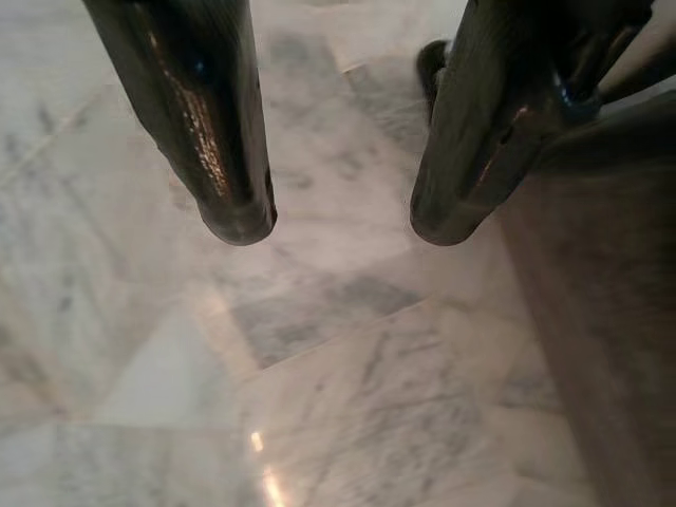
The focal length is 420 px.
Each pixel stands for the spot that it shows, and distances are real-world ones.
[request] How far from the spot at pixel (385, 94) is the spot at pixel (315, 52)? No need to be exact. Tell me briefly.
[reply] It's about 12 cm.
[request] How far from the spot at pixel (459, 444) is the spot at pixel (353, 407)? No need to be exact. Tell me briefly.
[reply] It's about 19 cm.
[request] How far from the spot at pixel (453, 67) is the spot at pixel (407, 401)? No need to be exact. Tell me briefly.
[reply] It's about 66 cm.
[request] What distance is the spot at pixel (315, 52) from the camera at? No need to be exact. Tell me briefly.
[reply] 60 cm from the camera.
[request] If I'm looking through this camera, how far away is the spot at pixel (353, 407)? No need to be exact. Tell me briefly.
[reply] Maybe 67 cm.
